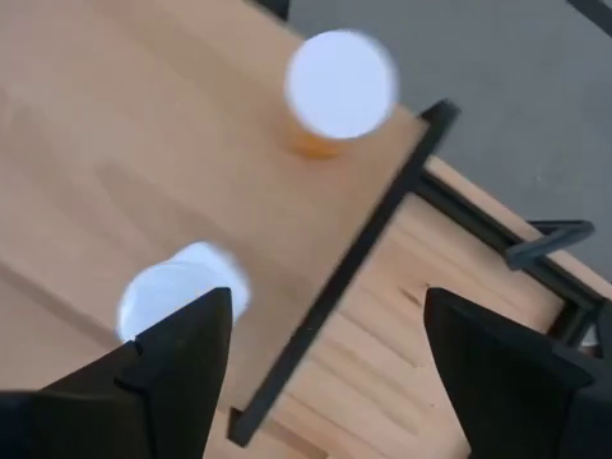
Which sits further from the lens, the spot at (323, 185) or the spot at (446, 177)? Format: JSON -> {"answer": "spot at (446, 177)"}
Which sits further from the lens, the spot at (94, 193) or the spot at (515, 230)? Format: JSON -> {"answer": "spot at (515, 230)"}
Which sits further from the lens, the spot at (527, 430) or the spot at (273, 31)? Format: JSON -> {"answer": "spot at (273, 31)"}
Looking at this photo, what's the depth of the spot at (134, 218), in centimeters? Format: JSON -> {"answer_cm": 22.5}
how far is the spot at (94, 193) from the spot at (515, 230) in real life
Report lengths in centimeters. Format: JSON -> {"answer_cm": 35.6}
